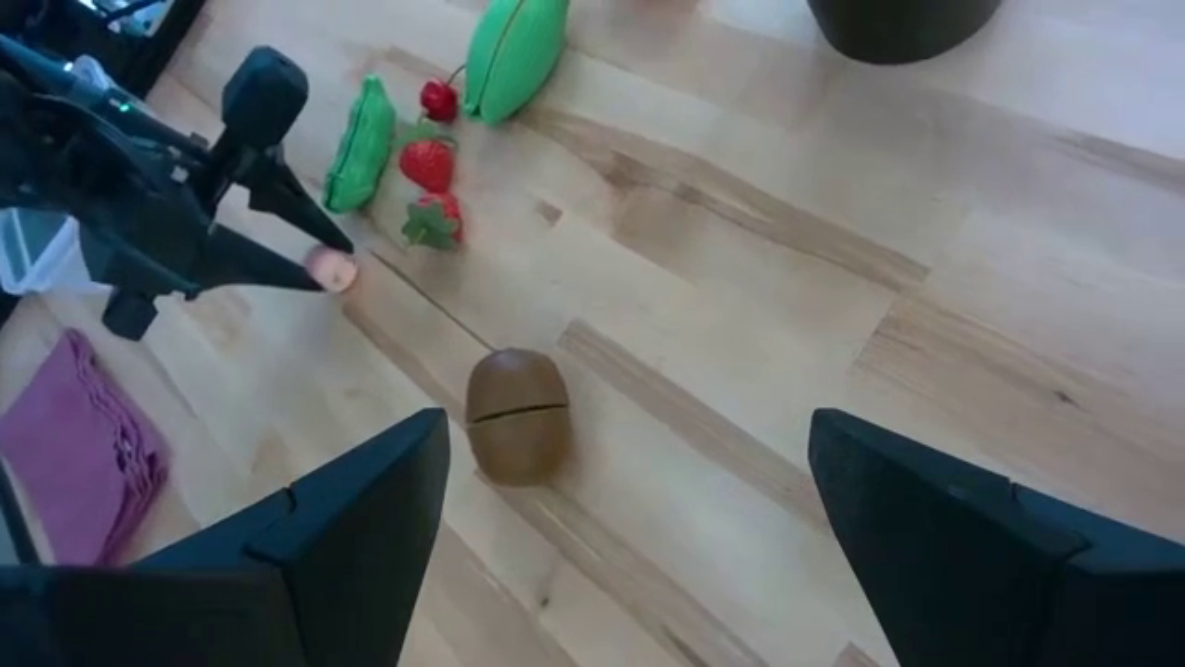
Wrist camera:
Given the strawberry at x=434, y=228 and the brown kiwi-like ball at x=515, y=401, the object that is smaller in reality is the strawberry.
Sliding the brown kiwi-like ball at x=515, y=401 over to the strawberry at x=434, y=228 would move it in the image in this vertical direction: up.
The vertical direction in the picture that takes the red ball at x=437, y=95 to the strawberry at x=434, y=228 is down.
